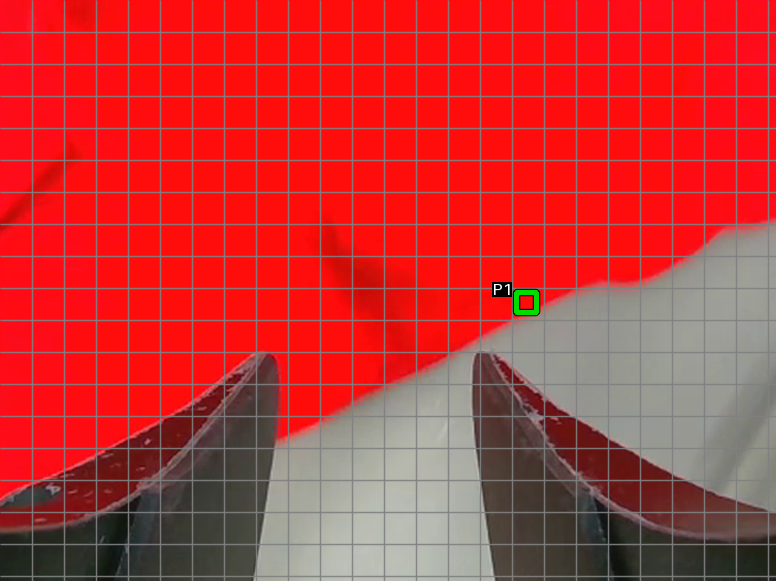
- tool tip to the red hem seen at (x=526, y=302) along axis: 0.06 meters
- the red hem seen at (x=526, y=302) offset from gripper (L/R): 0.05 meters to the right
